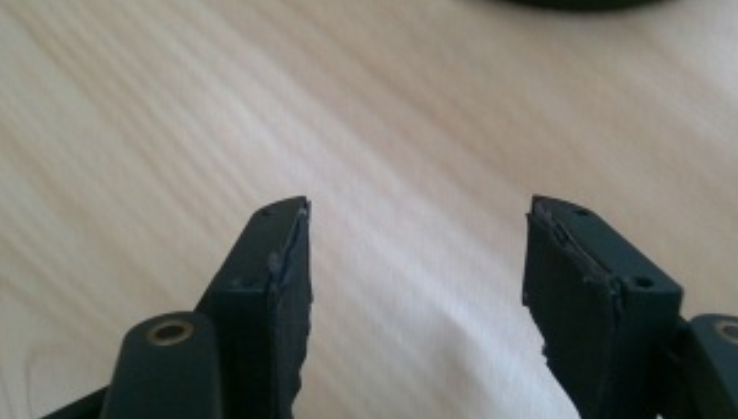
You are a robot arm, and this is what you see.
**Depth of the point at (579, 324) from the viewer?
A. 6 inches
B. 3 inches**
B. 3 inches

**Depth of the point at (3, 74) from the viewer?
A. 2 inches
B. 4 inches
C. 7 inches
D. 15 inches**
C. 7 inches

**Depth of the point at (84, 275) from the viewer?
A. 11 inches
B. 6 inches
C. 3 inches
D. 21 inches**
B. 6 inches

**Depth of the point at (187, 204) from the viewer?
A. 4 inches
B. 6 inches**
B. 6 inches

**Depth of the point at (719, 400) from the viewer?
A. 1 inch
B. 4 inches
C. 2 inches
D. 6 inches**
C. 2 inches

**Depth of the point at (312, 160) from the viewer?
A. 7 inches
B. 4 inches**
A. 7 inches

